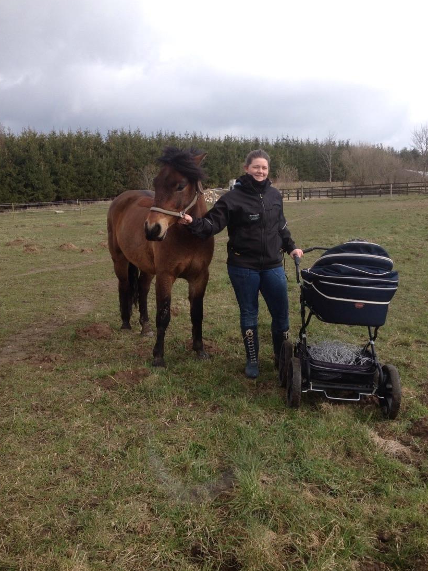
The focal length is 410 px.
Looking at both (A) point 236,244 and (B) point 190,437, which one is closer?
(B) point 190,437

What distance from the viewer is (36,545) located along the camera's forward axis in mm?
2091

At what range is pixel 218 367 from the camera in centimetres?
426

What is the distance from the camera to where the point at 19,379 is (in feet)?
13.7

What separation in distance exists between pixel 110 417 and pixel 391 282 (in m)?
2.46

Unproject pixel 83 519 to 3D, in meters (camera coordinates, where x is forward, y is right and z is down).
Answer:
(2.24, -0.71, 1.28)

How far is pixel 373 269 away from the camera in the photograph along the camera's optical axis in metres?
3.11

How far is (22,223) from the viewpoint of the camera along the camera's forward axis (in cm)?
2250

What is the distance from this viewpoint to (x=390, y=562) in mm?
1945

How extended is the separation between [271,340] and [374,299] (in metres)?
2.18

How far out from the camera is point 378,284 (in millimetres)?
3014

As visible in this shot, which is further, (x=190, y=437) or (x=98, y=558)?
(x=190, y=437)

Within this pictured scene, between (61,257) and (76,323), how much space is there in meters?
6.73

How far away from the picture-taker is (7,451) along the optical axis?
9.57 feet

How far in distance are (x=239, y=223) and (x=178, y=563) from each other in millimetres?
2629

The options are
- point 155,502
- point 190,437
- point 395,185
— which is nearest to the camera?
point 155,502

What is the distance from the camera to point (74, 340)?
5.41 meters

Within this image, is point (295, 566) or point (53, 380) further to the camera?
point (53, 380)

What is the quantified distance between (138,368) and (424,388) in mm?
2748

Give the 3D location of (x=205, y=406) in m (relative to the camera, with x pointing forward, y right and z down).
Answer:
(3.47, -0.07, 1.03)

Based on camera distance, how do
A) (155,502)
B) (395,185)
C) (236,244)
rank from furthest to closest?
(395,185), (236,244), (155,502)

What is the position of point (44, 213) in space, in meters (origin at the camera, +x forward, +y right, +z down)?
(30.53, -12.68, -5.37)

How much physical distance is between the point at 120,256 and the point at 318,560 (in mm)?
4967
